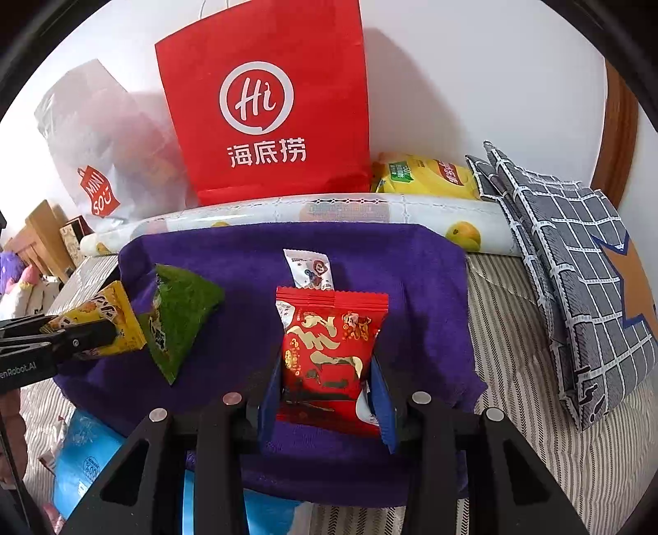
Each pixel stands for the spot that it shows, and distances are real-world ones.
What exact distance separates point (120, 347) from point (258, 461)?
0.131 metres

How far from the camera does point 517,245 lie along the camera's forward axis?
0.648ft

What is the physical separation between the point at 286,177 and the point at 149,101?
0.290m

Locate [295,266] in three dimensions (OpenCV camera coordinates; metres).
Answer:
(-0.022, -0.014, 0.190)

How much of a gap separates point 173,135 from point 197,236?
8.03 inches

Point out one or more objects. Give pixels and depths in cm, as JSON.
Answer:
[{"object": "red snack packet", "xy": [329, 350], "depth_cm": 10.6}, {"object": "red paper bag", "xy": [267, 103], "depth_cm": 20.1}]

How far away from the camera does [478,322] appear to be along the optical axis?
18.2 cm

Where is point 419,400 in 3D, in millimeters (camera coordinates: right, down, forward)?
(32, 38, 74)

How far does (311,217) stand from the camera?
23.0 centimetres

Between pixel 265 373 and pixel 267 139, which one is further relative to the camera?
pixel 267 139

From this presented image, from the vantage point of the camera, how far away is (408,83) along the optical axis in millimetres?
244

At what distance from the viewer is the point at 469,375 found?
0.365 ft

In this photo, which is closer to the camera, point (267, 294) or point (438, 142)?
point (267, 294)

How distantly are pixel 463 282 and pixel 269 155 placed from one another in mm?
231

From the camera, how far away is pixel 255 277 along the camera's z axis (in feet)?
0.744

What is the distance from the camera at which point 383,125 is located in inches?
11.74

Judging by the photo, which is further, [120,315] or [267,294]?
[267,294]

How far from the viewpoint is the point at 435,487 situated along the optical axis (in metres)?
0.041
